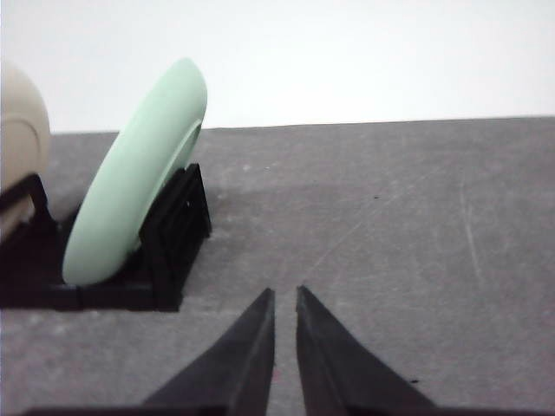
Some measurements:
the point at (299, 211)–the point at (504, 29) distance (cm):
46.3
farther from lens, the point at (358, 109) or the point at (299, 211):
point at (358, 109)
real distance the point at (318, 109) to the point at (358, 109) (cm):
7.0
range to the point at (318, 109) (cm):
69.9
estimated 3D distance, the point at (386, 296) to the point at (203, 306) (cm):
14.7
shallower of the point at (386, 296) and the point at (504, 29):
point at (386, 296)
